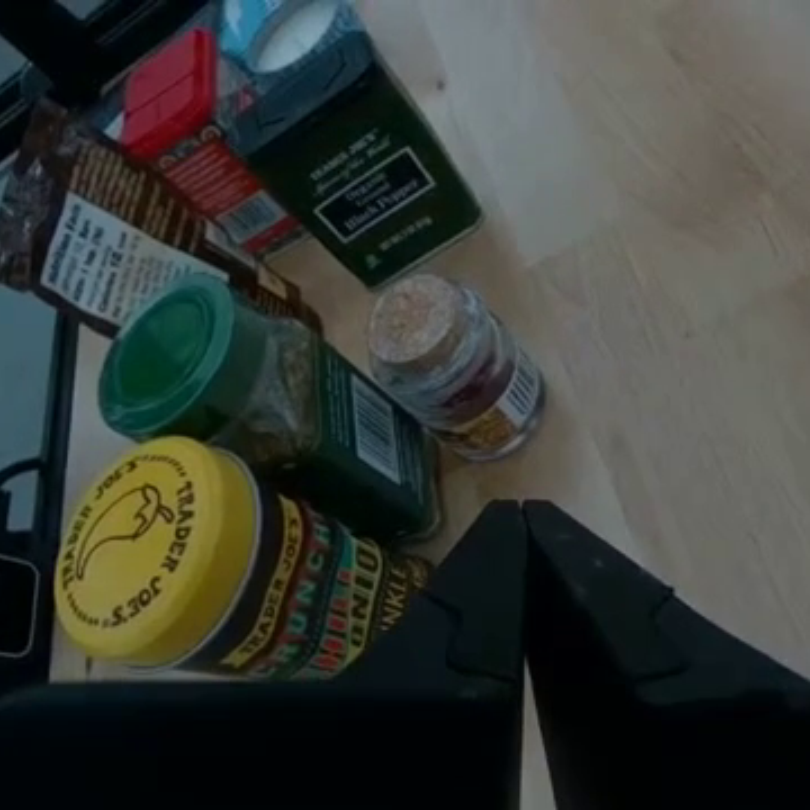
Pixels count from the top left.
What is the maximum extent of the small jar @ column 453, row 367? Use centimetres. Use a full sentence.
The longest side of the small jar @ column 453, row 367 is approximately 6.9 cm.
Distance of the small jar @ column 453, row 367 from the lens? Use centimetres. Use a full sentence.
The estimated depth of the small jar @ column 453, row 367 from the camera is 21.8 cm.
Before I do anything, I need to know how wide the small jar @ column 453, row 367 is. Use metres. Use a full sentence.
The estimated width of the small jar @ column 453, row 367 is 0.038 m.
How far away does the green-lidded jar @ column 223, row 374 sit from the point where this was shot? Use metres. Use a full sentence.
The z-distance from the camera to the green-lidded jar @ column 223, row 374 is 0.173 m.
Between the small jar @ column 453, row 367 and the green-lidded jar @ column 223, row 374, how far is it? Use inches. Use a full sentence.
distance from the green-lidded jar @ column 223, row 374 to the small jar @ column 453, row 367 is roughly 2.8 in
